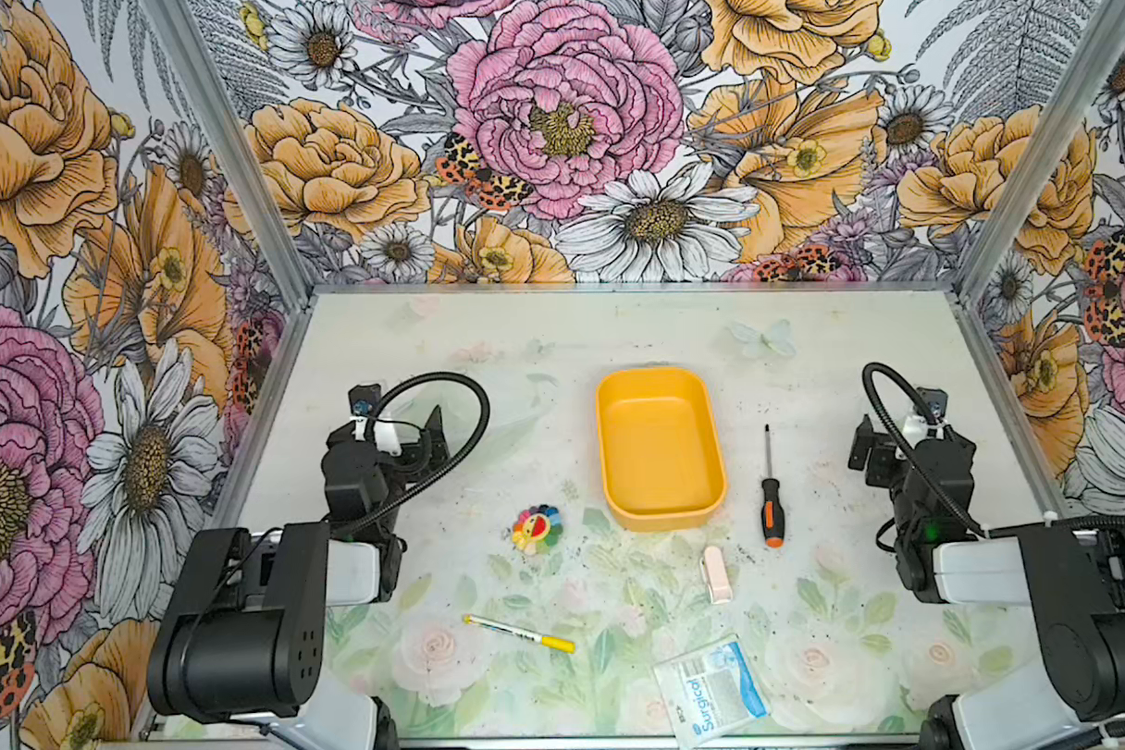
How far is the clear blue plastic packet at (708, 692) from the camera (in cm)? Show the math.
Edges: (664, 708), (753, 675)
Physical span ~ 11.0 cm
Apparent span = sqrt((753 - 664)**2 + (708 - 675)**2) = 95 px
Focal length ~ 700 px
Distance = focal length * physical span / apparent span = 700 * 11.0 / 95 = 81.1 cm
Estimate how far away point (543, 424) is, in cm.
106.8
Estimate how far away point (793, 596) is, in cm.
89.4
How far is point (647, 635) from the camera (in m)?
0.86
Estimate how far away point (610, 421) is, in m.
1.05
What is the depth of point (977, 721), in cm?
63.5
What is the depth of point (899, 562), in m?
0.75
